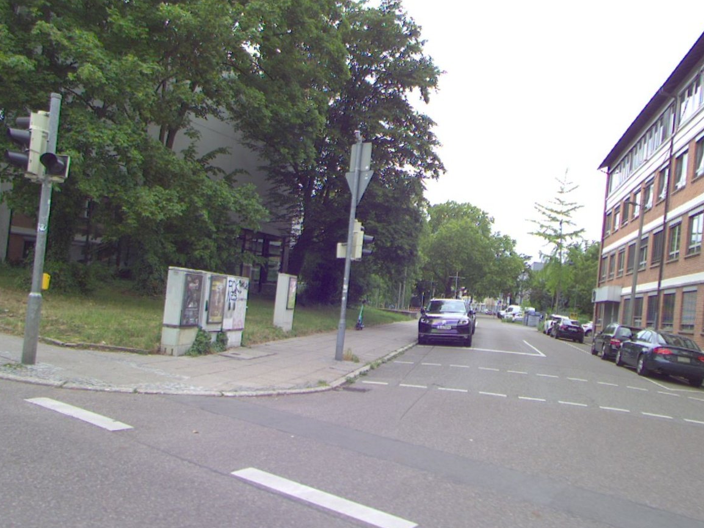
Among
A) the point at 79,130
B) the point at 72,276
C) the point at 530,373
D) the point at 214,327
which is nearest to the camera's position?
the point at 214,327

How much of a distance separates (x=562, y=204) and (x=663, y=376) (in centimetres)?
3336

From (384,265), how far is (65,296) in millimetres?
15393

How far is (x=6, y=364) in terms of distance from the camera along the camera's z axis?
7.93 m

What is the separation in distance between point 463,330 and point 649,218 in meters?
22.9

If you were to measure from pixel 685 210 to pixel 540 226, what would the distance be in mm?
20586

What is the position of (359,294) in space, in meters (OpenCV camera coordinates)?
(0.58, 2.01, 40.95)

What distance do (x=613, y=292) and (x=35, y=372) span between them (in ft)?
138

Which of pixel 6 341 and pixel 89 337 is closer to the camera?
pixel 6 341

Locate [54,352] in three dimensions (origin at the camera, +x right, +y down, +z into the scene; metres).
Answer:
(-4.53, 1.30, 9.32)

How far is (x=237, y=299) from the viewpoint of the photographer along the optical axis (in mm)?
12808

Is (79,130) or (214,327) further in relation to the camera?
(79,130)

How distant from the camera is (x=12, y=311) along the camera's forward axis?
476 inches

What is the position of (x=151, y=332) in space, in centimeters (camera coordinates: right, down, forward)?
(-371, 125, 1133)

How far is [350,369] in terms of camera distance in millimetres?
12106

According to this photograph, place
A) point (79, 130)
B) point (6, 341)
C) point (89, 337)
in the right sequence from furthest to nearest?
1. point (79, 130)
2. point (89, 337)
3. point (6, 341)

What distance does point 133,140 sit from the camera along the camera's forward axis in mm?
13908

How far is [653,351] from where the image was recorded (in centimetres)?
1733

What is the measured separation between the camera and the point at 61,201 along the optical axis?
14.8 meters

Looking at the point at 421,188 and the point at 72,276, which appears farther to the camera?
the point at 421,188

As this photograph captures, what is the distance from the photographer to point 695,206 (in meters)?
29.0

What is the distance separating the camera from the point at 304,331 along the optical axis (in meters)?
19.2

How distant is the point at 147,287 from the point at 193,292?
1097 centimetres
